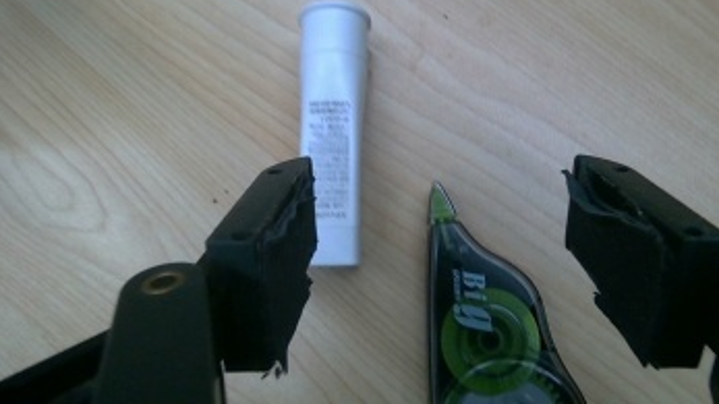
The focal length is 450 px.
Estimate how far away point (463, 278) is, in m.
0.140
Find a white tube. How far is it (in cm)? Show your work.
Location: (332, 129)
Opposite edges: (335, 1), (335, 266)
Span in pixels = 266 - 1 = 265 px
Actual span ≈ 8.7 cm
Depth = focal length * actual span / span in pixels = 450 * 8.7 / 265 = 14.8 cm
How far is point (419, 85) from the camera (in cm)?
17.5
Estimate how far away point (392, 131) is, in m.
0.169
